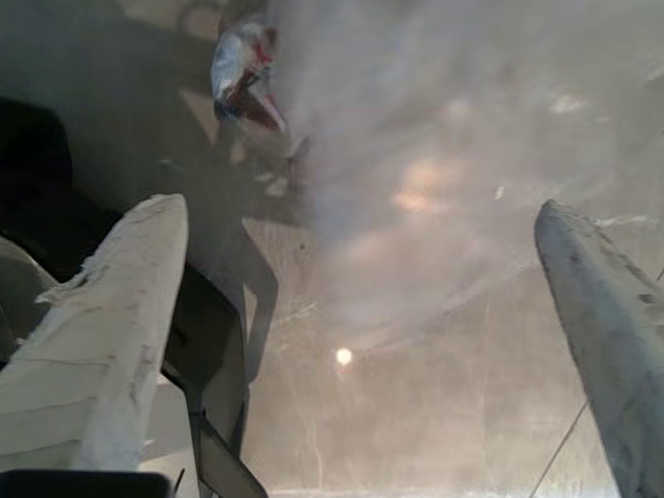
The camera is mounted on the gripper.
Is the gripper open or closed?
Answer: It is open.
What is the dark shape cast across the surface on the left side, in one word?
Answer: Shadow
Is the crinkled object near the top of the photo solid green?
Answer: No, it's silvery-blue and red.
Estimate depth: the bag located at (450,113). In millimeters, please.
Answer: 492
